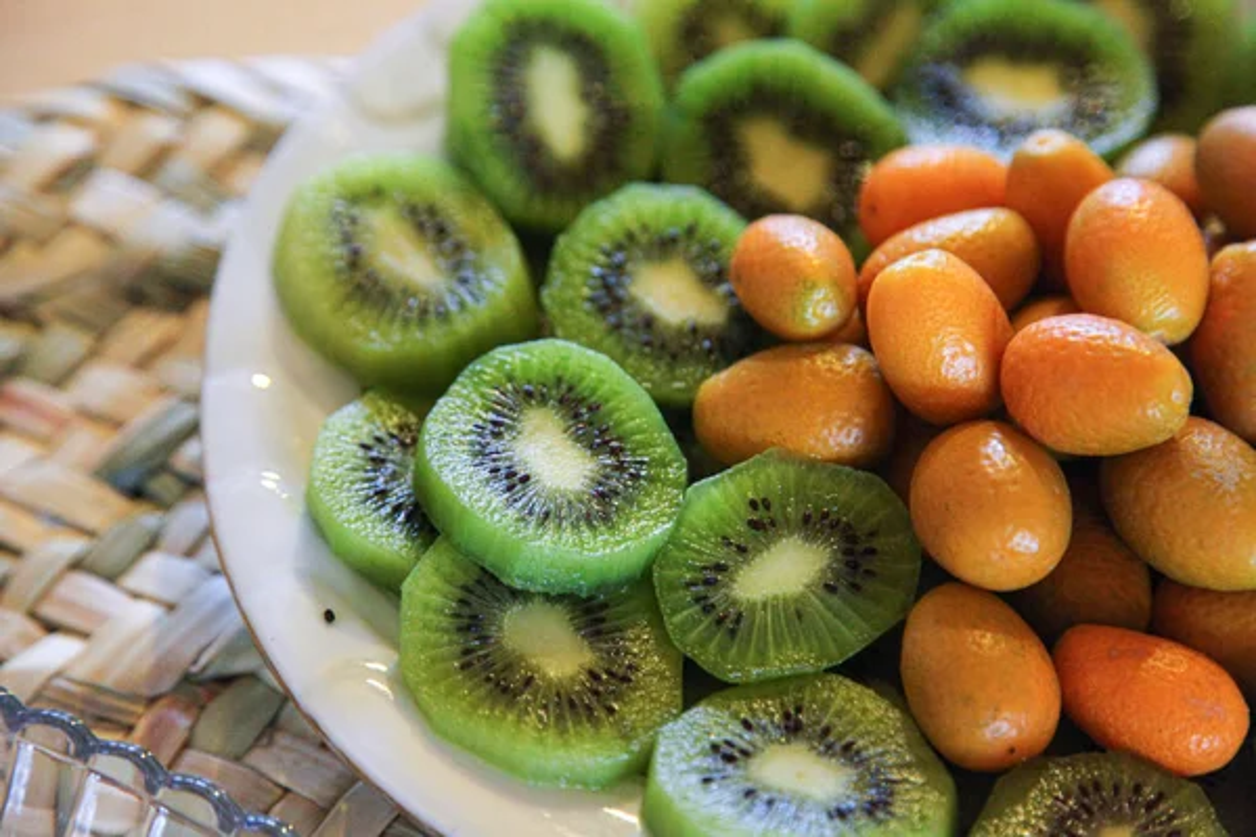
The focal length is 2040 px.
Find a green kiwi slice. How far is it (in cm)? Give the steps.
Position in the image: (536, 672)
Edges: (402, 618), (664, 722)
Size in the image = sqrt((664 - 402)^2 + (722 - 618)^2) = 282 px
Physical size: about 4.4 cm
Depth = focal length * physical size / size in the image = 2040 * 4.4 / 282 = 31.8 cm
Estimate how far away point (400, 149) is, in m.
0.395
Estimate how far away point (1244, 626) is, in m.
0.316
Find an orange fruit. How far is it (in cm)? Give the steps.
Position in the image: (798, 406)
Edges: (693, 409), (892, 402)
Size in the image = sqrt((892 - 693)^2 + (409 - 402)^2) = 199 px
Physical size: about 3.3 cm
Depth = focal length * physical size / size in the image = 2040 * 3.3 / 199 = 33.8 cm
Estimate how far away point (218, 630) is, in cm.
36.7
